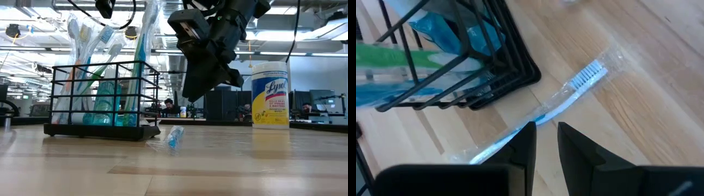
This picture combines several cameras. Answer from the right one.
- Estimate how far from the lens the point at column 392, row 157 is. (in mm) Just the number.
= 250
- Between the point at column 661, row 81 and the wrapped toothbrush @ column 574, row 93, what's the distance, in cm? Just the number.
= 6.8
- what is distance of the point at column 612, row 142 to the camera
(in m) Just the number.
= 0.151
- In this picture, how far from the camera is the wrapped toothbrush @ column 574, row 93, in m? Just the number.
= 0.162
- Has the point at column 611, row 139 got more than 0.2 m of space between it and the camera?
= Nope.
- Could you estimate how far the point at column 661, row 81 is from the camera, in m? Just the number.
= 0.139
